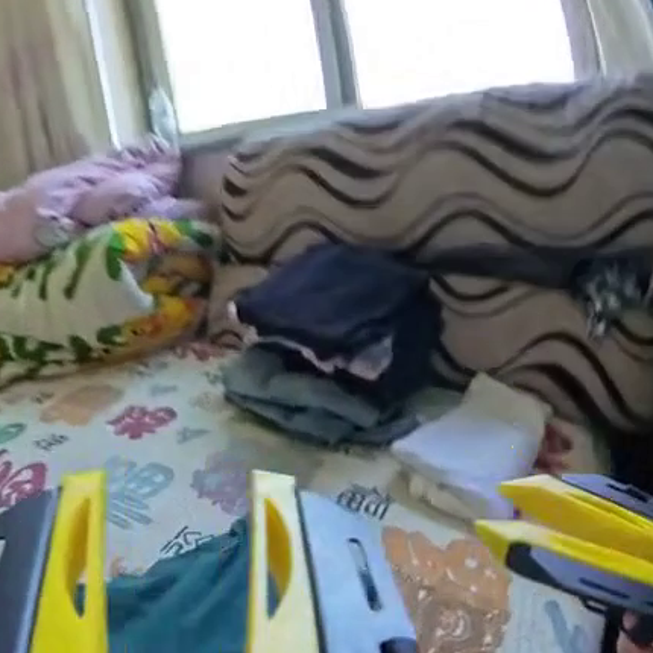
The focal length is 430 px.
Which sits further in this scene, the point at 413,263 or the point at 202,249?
the point at 202,249

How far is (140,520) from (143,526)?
17mm

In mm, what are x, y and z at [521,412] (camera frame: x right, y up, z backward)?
(441, -160, -933)

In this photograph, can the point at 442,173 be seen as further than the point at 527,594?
Yes

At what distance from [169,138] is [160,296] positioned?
945mm

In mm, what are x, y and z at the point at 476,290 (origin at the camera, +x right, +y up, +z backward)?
(379, 102, -1111)

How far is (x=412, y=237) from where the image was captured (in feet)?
3.796

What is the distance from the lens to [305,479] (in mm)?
778

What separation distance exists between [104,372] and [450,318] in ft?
3.447

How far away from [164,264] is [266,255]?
0.358 metres

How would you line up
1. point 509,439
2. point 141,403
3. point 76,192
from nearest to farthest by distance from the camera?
point 509,439 → point 141,403 → point 76,192

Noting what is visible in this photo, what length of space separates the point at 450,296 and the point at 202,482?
0.767m

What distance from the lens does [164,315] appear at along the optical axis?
1.352m

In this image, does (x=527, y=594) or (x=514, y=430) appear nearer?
(x=527, y=594)

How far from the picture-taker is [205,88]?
1.911 m

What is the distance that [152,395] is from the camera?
1.093 metres

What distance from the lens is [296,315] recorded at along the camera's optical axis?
2.870ft

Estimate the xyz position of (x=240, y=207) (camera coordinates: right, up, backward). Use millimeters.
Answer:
(-256, 395, -1401)

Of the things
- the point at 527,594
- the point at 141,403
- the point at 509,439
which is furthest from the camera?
the point at 141,403

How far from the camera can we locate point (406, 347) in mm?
964

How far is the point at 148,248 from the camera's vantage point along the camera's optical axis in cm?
127.3

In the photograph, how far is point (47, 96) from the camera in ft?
5.790

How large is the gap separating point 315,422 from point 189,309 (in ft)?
2.528
